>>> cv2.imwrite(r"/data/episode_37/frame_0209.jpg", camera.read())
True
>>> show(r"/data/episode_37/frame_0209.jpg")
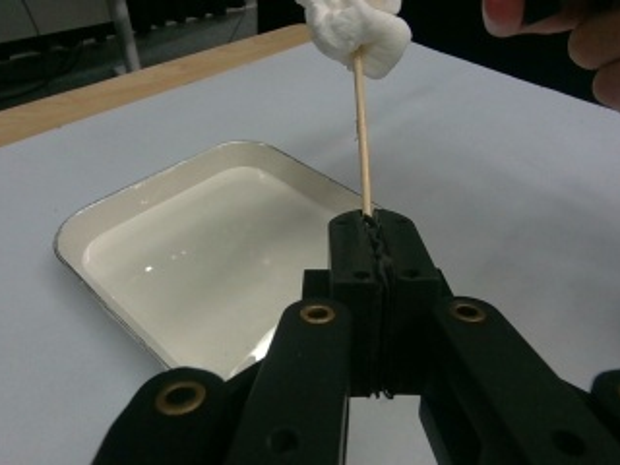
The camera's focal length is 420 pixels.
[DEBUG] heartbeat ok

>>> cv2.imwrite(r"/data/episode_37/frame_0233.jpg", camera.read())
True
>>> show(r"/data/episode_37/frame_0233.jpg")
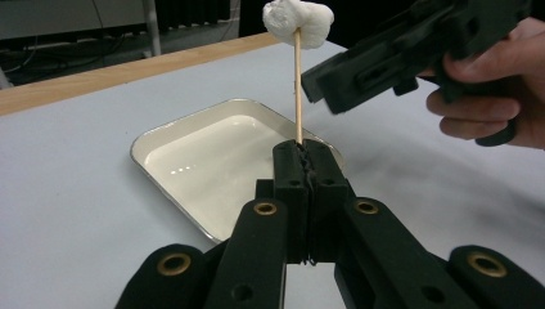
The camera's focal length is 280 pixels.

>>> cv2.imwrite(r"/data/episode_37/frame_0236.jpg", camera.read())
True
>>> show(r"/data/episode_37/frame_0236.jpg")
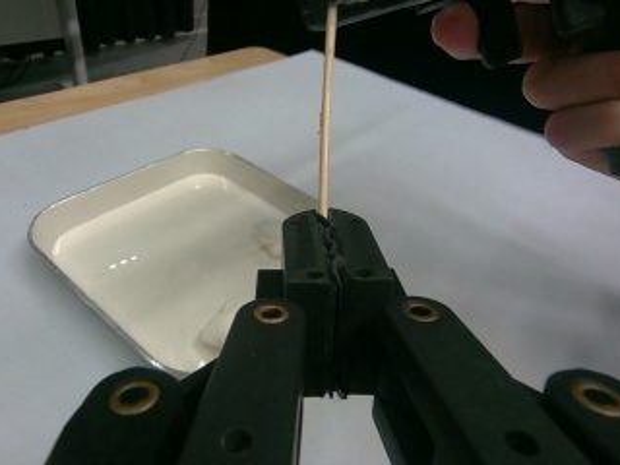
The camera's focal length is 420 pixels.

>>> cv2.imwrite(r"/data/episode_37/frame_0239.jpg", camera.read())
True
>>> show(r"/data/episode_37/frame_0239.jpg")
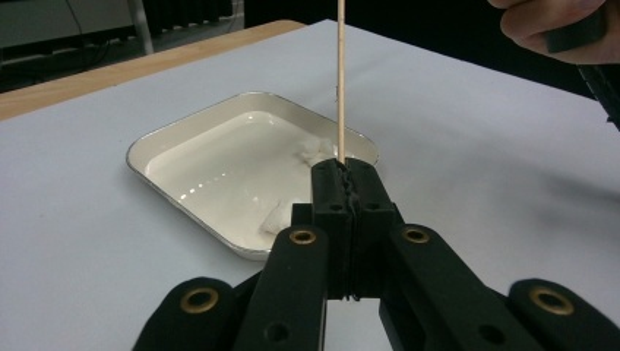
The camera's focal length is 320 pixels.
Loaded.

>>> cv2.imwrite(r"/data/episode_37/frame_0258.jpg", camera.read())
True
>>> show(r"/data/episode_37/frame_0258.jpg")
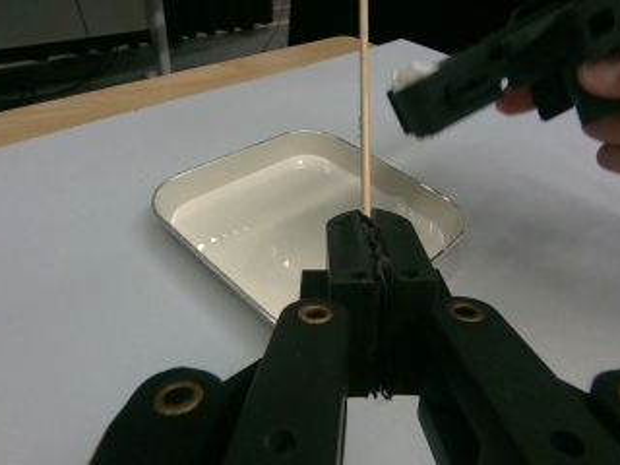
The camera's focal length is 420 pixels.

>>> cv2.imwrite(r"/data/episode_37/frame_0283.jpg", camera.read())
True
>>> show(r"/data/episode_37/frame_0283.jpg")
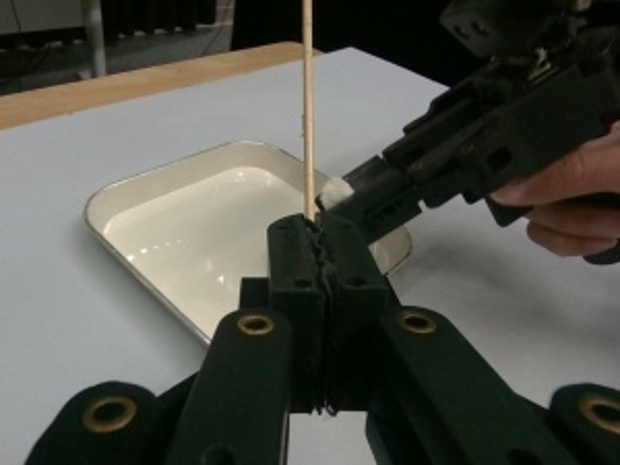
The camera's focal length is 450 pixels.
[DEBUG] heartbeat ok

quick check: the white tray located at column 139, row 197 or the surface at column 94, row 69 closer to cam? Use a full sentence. Depth-wise, of the white tray located at column 139, row 197 and the surface at column 94, row 69, the nearer is the white tray located at column 139, row 197.
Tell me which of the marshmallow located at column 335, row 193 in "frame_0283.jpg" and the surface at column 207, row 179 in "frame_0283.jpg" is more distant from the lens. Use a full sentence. Between the marshmallow located at column 335, row 193 in "frame_0283.jpg" and the surface at column 207, row 179 in "frame_0283.jpg", the one lying at greater depth is the surface at column 207, row 179 in "frame_0283.jpg".
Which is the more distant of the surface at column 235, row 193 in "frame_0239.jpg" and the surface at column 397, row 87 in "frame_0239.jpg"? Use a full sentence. Between the surface at column 235, row 193 in "frame_0239.jpg" and the surface at column 397, row 87 in "frame_0239.jpg", the object deeper in the scene is the surface at column 397, row 87 in "frame_0239.jpg".
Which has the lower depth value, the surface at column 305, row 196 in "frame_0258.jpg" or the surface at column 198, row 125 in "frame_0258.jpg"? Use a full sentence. Between the surface at column 305, row 196 in "frame_0258.jpg" and the surface at column 198, row 125 in "frame_0258.jpg", the one closer to the camera is the surface at column 305, row 196 in "frame_0258.jpg".
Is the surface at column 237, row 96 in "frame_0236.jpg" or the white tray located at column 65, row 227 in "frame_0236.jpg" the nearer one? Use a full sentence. Of the surface at column 237, row 96 in "frame_0236.jpg" and the white tray located at column 65, row 227 in "frame_0236.jpg", the one in front from the camera's view is the white tray located at column 65, row 227 in "frame_0236.jpg".
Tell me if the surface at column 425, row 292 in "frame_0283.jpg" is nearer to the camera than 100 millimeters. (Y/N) N
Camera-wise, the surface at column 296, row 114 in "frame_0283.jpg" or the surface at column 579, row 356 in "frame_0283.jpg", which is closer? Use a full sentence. Checking the surface at column 296, row 114 in "frame_0283.jpg" against the surface at column 579, row 356 in "frame_0283.jpg", the one with less depth is the surface at column 579, row 356 in "frame_0283.jpg".
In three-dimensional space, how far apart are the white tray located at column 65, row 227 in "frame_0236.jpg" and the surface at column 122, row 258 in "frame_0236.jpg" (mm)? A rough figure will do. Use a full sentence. The Euclidean distance from the white tray located at column 65, row 227 in "frame_0236.jpg" to the surface at column 122, row 258 in "frame_0236.jpg" measures 42 millimeters.
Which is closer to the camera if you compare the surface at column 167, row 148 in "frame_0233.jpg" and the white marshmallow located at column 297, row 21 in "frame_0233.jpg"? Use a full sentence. Comparing the surface at column 167, row 148 in "frame_0233.jpg" and the white marshmallow located at column 297, row 21 in "frame_0233.jpg", the smaller distance from the camera belongs to the white marshmallow located at column 297, row 21 in "frame_0233.jpg".
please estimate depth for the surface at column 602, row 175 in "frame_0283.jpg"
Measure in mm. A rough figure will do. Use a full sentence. The surface at column 602, row 175 in "frame_0283.jpg" is at a depth of 193 millimeters.
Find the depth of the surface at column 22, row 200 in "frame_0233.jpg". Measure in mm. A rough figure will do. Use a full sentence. Measured from the camera, the surface at column 22, row 200 in "frame_0233.jpg" is 207 millimeters away.
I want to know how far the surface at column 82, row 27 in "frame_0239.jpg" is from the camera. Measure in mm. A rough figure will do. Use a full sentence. In camera coordinates, the surface at column 82, row 27 in "frame_0239.jpg" has a depth of 1436 millimeters.
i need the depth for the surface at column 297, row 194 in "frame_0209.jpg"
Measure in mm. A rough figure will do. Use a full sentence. Relative to the camera, the surface at column 297, row 194 in "frame_0209.jpg" sits at a depth of 290 millimeters.
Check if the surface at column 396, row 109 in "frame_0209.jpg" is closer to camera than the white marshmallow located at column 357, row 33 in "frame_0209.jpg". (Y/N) N
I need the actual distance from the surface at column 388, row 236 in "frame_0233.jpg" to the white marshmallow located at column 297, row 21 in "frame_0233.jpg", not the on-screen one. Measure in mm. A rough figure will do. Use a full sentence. Between the surface at column 388, row 236 in "frame_0233.jpg" and the white marshmallow located at column 297, row 21 in "frame_0233.jpg", the distance is 131 millimeters.
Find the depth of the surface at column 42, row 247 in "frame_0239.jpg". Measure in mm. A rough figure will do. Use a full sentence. Along the camera's viewing axis, the surface at column 42, row 247 in "frame_0239.jpg" is 185 millimeters out.
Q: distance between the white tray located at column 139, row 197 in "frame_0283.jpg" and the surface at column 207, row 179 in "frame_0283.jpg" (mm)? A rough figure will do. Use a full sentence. Between the white tray located at column 139, row 197 in "frame_0283.jpg" and the surface at column 207, row 179 in "frame_0283.jpg", the distance is 54 millimeters.
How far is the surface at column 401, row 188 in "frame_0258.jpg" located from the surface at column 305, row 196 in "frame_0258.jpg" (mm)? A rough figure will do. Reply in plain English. Straight-line distance, the surface at column 401, row 188 in "frame_0258.jpg" to the surface at column 305, row 196 in "frame_0258.jpg": 68 millimeters.
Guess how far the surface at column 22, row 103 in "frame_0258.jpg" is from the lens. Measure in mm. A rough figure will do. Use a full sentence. The surface at column 22, row 103 in "frame_0258.jpg" sits 1603 millimeters from the camera.
